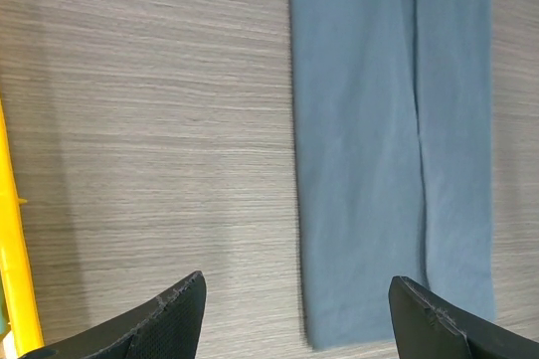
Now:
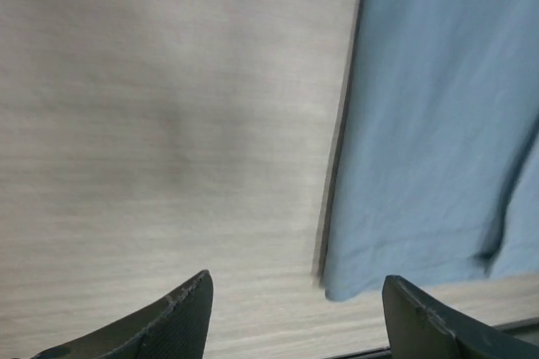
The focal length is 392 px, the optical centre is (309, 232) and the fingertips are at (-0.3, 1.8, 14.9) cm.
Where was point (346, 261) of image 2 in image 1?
[321, 319]
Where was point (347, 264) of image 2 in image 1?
[321, 321]
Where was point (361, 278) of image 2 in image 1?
[334, 333]
